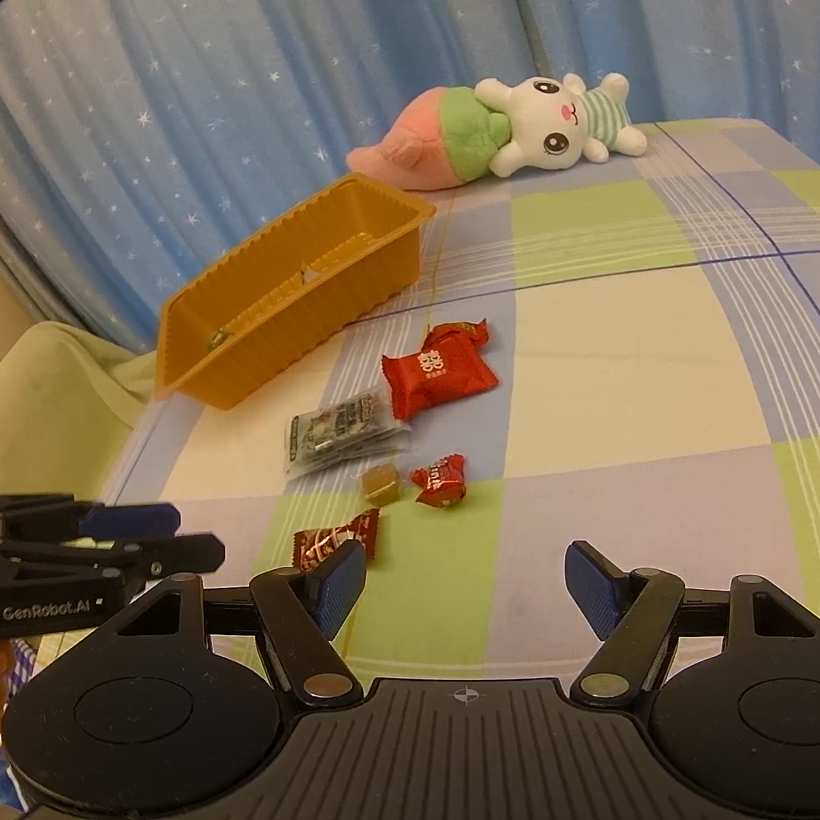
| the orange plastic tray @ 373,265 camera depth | 14 inches |
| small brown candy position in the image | 380,484 |
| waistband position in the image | Not found |
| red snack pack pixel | 439,373 |
